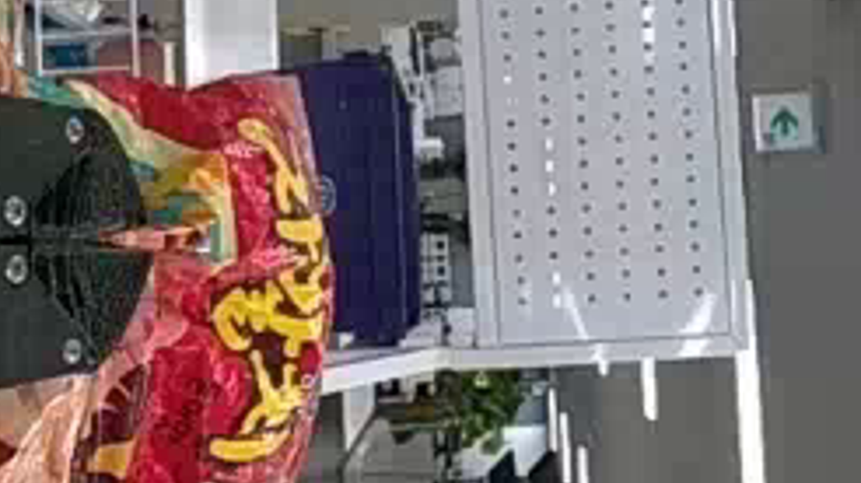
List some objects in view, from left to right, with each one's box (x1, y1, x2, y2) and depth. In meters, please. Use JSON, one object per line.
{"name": "dark blue plastic crate", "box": [294, 56, 420, 346], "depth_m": 1.425}
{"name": "green potted plant", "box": [382, 371, 525, 455], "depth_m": 9.042}
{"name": "green exit sign", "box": [752, 91, 822, 154], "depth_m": 3.050}

